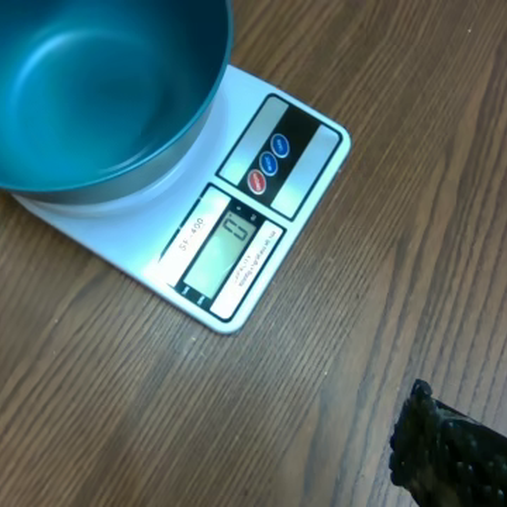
The display at pixel <231, 237> stays put; if you carried the round teal bowl at pixel <59, 89> there, would you move it right or left across the image?
Answer: right
If the robot picked up the scale at pixel <196, 234> and carried it over to the round teal bowl at pixel <59, 89>, would it move up or down in the image?
Answer: up
To reach the round teal bowl at pixel <59, 89>, which way would the scale at pixel <196, 234> need to slide across the image, right or left?
Answer: left
Does the display at pixel <231, 237> have a width larger than 0.4 inches? True or false?
Answer: true
